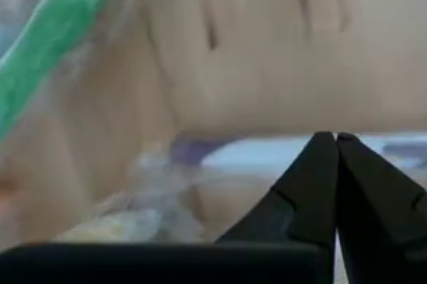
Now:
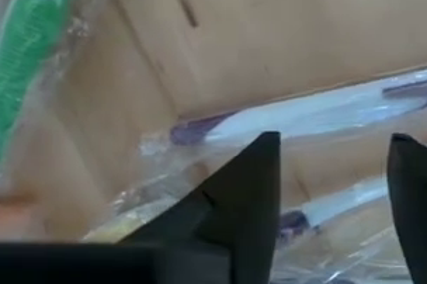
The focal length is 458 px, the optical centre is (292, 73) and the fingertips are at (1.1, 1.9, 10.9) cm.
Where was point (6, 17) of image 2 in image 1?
[37, 9]
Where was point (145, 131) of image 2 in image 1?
[145, 141]
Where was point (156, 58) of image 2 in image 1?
[171, 72]
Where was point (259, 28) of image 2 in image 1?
[275, 63]
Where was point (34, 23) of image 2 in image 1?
[64, 20]
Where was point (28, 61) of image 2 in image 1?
[49, 55]
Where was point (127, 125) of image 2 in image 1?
[128, 133]
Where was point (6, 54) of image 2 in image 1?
[30, 44]
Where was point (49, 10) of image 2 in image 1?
[81, 10]
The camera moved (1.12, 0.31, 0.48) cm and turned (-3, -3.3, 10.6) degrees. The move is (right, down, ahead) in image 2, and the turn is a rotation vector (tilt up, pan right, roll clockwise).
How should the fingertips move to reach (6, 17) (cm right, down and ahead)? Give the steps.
Match in image 1: (37, 9)
Lens distortion: small
Without the rotation = (37, 9) rotated by (3, 3.3, -10.6) degrees = (60, 31)
Parallax in x = 60 - 6 = 54 px
Pixels from centre = 60 - 292 = -232 px
Depth = (focal length * move right - pixels from centre * move ahead) / parallax = (458 * 1.12 - (-232) * 0.48) / 54 = (512.96 - (-111.36)) / 54 = 624.32 / 54 = 11.6 cm
Right of the camera = (x - centre x) * depth / focal length = (6 - 292) * 11.6 / 458 = -7.2 cm
Down from the camera = (y - centre y) * depth / focal length = (17 - 73) * 11.6 / 458 = -1.4 cm
Offset = (right, down, depth) - fingertips = (-7.2, -1.4, 11.6) - (1.1, 1.9, 10.9) = (-8.3, -3.3, 0.7) cm
Between the fingers? no
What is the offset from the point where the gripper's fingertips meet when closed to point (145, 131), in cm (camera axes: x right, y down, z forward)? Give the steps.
Match in image 1: (145, 141)
Lens distortion: small
Without the rotation = (145, 141) rotated by (3, 3.3, -10.6) degrees = (187, 139)
Parallax in x = 187 - 145 = 42 px
Pixels from centre = 187 - 292 = -105 px
Depth = (focal length * move right - pixels from centre * move ahead) / parallax = (458 * 1.12 - (-105) * 0.48) / 42 = (512.96 - (-50.4)) / 42 = 563.36 / 42 = 13.4 cm
Right of the camera = (x - centre x) * depth / focal length = (145 - 292) * 13.4 / 458 = -4.3 cm
Down from the camera = (y - centre y) * depth / focal length = (131 - 73) * 13.4 / 458 = 1.7 cm
Offset = (right, down, depth) - fingertips = (-4.3, 1.7, 13.4) - (1.1, 1.9, 10.9) = (-5.4, -0.2, 2.5) cm
Between the fingers? no
